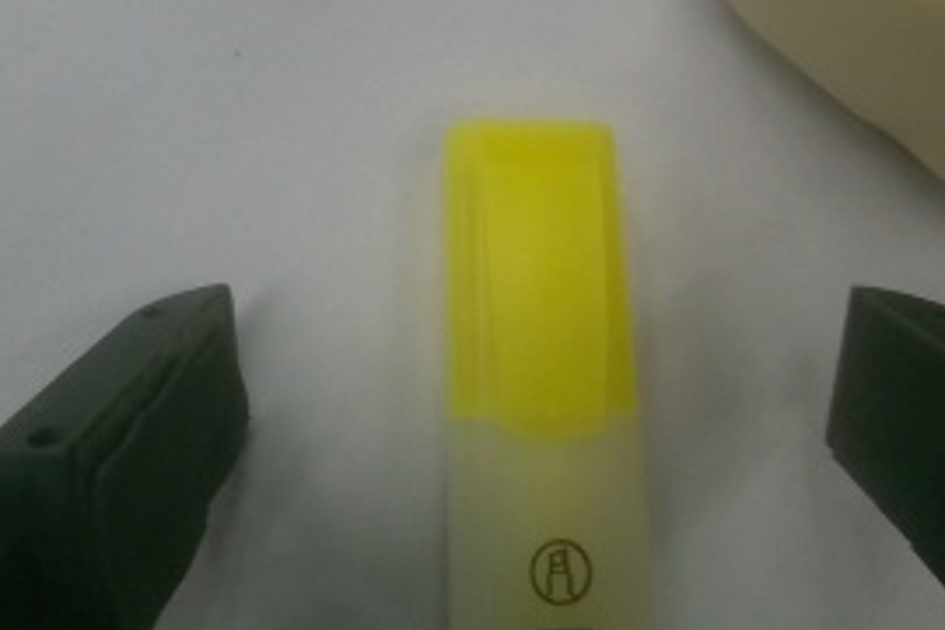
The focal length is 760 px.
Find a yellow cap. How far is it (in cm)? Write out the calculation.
Location: (537, 288)
Opposite edges: (538, 123), (542, 431)
Size in pixels = sqrt((542 - 538)^2 + (431 - 123)^2) = 308 px
True size: about 4.0 cm
Depth = focal length * true size / size in pixels = 760 * 4.0 / 308 = 9.9 cm
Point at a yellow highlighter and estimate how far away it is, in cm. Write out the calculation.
Location: (547, 530)
Opposite edges: (452, 415), (634, 408)
Size in pixels = sqrt((634 - 452)^2 + (415 - 408)^2) = 182 px
True size: about 2.3 cm
Depth = focal length * true size / size in pixels = 760 * 2.3 / 182 = 9.6 cm
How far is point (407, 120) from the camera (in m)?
0.114
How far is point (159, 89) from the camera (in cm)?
11.2
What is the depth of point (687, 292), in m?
0.113
